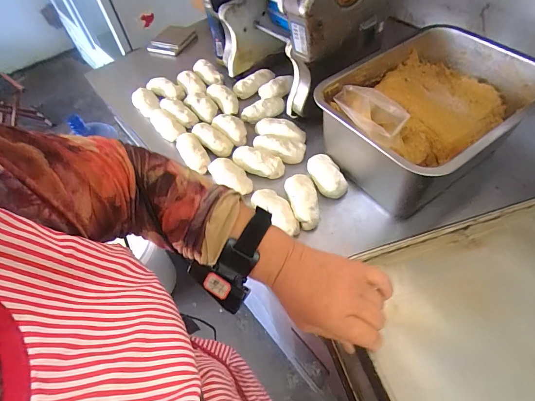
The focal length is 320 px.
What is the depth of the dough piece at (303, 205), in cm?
58.4
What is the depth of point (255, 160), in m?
0.628
